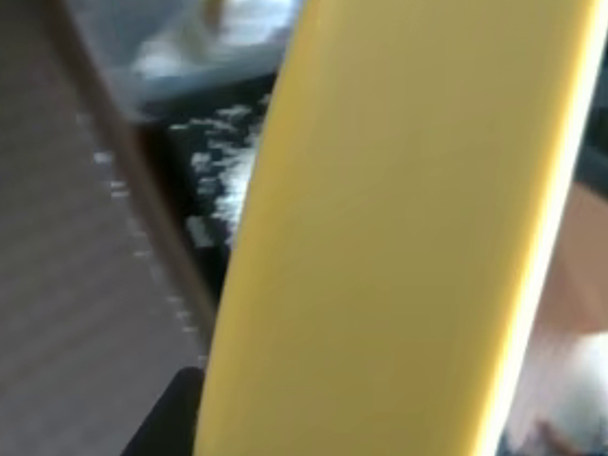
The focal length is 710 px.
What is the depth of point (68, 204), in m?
0.450
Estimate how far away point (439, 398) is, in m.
0.059
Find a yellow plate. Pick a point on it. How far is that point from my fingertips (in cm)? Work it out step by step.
Where the fingertips would meet: at (248, 406), depth ≈ 9.5 cm
Yellow plate: at (432, 97), depth ≈ 6.2 cm
Forward = object depth − fingertip depth = 6.2 − 9.5 = -3.3 cm
Right of the fingertips ≈ 1.6 cm
Down from the fingertips ≈ -3.9 cm
Distance = √(forward² + right² + down²) = √((-3.3)² + 1.6² + (-3.9)²) = 5.4 cm
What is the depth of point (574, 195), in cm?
90.1
